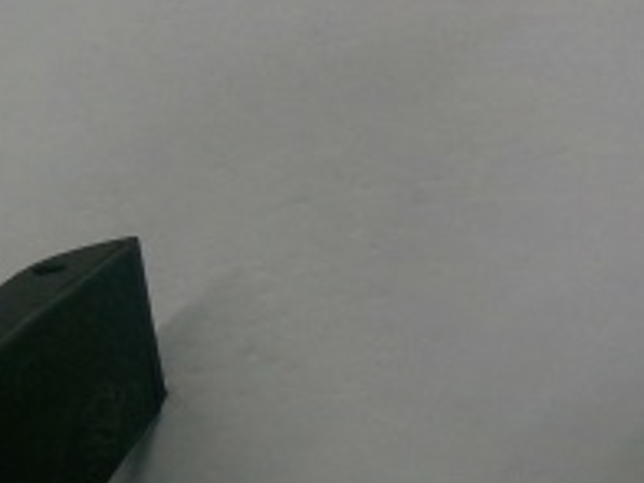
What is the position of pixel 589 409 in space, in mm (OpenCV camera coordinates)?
(36, 22, 90)

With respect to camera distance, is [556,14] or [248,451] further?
[556,14]

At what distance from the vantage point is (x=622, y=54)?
0.379 ft

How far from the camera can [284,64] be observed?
0.124 m

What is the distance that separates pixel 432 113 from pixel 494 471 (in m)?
0.057

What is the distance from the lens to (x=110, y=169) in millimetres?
119

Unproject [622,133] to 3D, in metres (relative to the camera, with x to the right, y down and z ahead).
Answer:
(0.048, -0.018, 0.108)

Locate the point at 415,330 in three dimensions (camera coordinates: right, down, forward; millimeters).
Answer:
(13, 12, 99)

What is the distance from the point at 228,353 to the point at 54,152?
45 mm

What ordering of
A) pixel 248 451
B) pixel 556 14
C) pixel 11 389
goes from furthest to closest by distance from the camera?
pixel 556 14 > pixel 248 451 > pixel 11 389

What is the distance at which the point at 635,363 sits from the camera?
3.59 inches

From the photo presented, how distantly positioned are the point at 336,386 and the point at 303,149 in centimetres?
3.9

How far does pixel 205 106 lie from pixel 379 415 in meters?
0.058

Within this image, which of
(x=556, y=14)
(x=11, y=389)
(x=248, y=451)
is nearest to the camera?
(x=11, y=389)

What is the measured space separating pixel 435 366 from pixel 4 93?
0.084m

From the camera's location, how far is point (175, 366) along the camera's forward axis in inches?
4.01

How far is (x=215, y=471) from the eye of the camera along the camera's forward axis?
94 mm

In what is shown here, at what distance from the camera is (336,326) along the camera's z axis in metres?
0.101

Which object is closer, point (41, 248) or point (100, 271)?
point (100, 271)

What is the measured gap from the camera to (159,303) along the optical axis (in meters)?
0.107

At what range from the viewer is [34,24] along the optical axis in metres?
0.135

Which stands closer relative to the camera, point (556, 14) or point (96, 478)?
point (96, 478)
